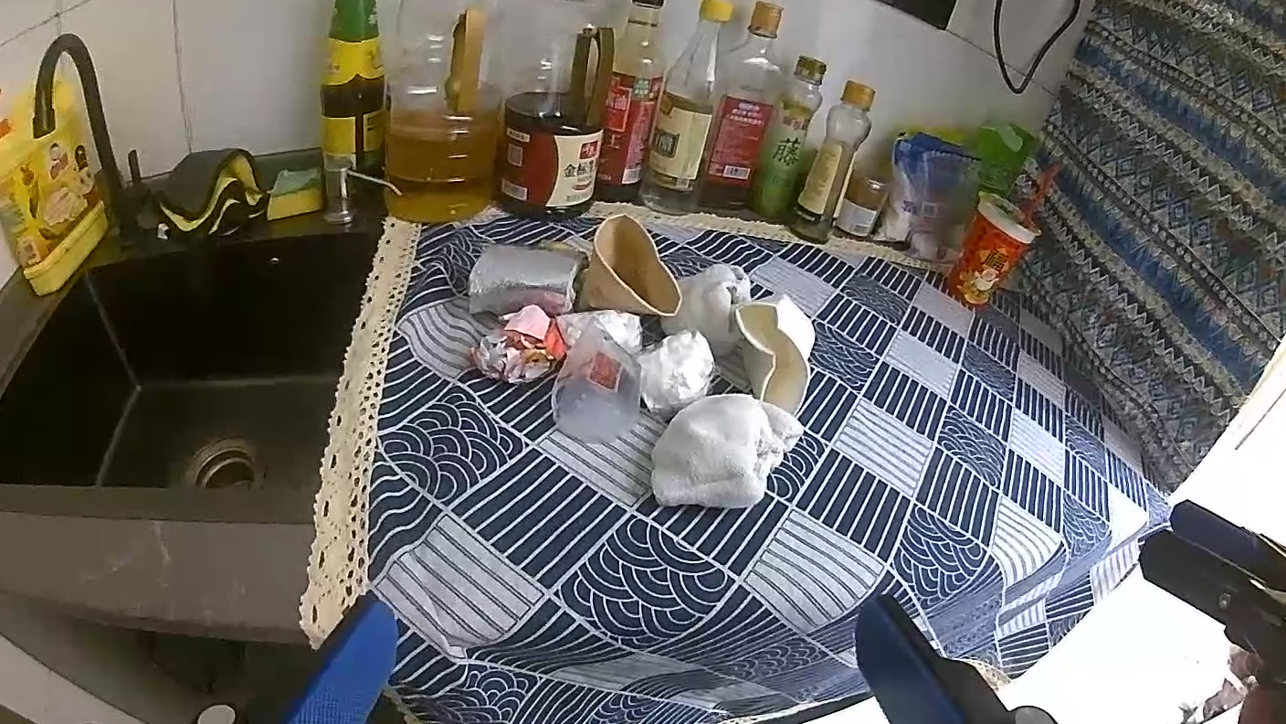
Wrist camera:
### If a robot sorting these two by position mixed up its rule and ordered them right-to-left instead of left-to-right, which comes first, the pink wrapper or the white paper cup @ [775, 356]?
A: the pink wrapper B: the white paper cup
B: the white paper cup

### Does the right half of the photo contain more or less of the black sink @ [163, 375] than the left half?
A: more B: less
B: less

### A robot computes the horizontal offset from the white crumpled tissue wad to the foil packet @ [524, 279] in image pixels, with x increasing rightward. Is that offset positive or negative?
A: negative B: positive
A: negative

### After releasing the white paper cup @ [775, 356], which way in the camera image should the wrist move to get to the pink wrapper, right or left?
A: right B: left
B: left

### Would moving the white crumpled tissue wad rightward in the camera view bring it horizontally closer to the foil packet @ [524, 279]?
A: no B: yes
A: no

